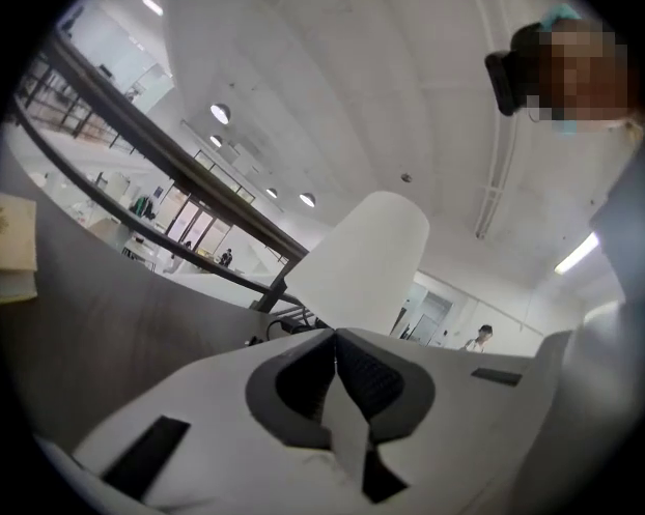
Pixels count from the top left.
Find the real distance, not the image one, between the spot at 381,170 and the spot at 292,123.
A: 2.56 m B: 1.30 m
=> A
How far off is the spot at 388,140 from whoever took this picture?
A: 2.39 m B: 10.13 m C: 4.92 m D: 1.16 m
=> A
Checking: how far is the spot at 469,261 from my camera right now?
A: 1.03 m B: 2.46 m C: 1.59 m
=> B
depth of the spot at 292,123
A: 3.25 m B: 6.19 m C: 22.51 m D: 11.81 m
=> A
